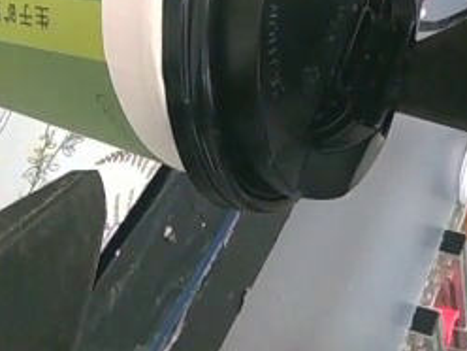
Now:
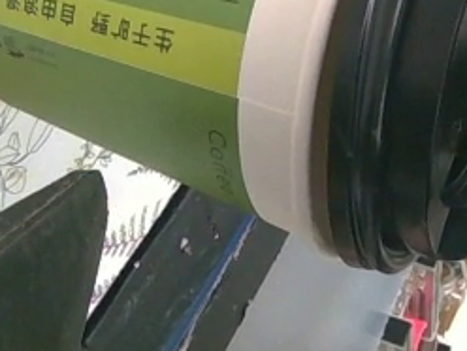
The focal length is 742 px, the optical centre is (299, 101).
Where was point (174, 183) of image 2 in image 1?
[147, 172]
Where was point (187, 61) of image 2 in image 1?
[63, 34]
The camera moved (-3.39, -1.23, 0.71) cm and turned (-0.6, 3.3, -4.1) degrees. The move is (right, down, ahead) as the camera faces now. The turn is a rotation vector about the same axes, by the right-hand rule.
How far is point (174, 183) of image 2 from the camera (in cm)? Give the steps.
Match in image 1: (147, 172)
Lens distortion: small
Without the rotation = (147, 172) rotated by (0.6, -3.3, 4.1) degrees = (98, 152)
Disparity in x = 98 − 174 = -76 px
Pixels from centre = 98 − 299 = -201 px
Depth = (focal length × move right − pixels from centre × move ahead) / disparity = (742 × (-3.39) − (-201) × 0.71) / (-76) = (-2515.38 − (-142.71)) / (-76) = -2372.67 / (-76) = 31.2 cm
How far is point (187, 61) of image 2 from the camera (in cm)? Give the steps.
Match in image 1: (63, 34)
Lens distortion: small
Without the rotation = (63, 34) rotated by (0.6, -3.3, 4.1) degrees = (21, 6)
Disparity in x = 21 − 187 = -166 px
Pixels from centre = 21 − 299 = -278 px
Depth = (focal length × move right − pixels from centre × move ahead) / disparity = (742 × (-3.39) − (-278) × 0.71) / (-166) = (-2515.38 − (-197.38)) / (-166) = -2318 / (-166) = 14.0 cm
